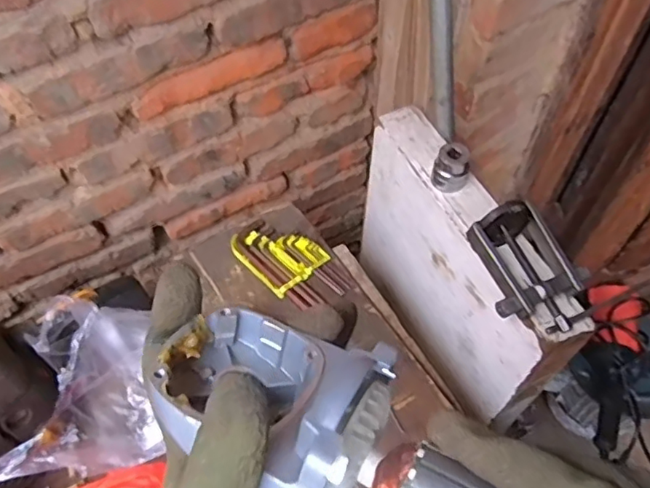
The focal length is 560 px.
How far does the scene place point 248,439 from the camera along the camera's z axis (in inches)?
7.46

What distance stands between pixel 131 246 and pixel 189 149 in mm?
207

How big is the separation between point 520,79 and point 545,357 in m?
0.41

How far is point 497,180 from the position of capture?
965mm

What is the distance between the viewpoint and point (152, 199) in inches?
34.06

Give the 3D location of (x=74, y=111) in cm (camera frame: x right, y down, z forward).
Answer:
(-31.1, -16.4, 68.8)

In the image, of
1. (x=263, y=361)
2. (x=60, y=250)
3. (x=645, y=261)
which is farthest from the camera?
(x=645, y=261)

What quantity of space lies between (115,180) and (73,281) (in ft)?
0.70

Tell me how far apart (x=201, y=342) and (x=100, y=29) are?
0.51 metres

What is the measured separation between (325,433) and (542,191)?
908 mm

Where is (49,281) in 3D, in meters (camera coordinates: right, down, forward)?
(-0.442, 0.060, 0.875)

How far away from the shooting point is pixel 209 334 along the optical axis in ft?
0.89

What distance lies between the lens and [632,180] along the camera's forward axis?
2.799ft

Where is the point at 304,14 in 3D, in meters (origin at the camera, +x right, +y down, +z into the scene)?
(-0.028, -0.303, 0.758)

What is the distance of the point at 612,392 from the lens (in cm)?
104.5

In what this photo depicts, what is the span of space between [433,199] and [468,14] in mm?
229

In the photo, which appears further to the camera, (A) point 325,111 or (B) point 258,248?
(A) point 325,111

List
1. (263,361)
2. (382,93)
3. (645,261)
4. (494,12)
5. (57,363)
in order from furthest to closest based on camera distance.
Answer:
1. (645,261)
2. (382,93)
3. (494,12)
4. (57,363)
5. (263,361)

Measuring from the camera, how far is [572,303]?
57.2 centimetres

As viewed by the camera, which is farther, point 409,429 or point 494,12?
point 494,12

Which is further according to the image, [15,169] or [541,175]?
[541,175]

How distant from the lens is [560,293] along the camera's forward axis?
577 millimetres

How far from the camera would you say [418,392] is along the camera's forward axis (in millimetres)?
627
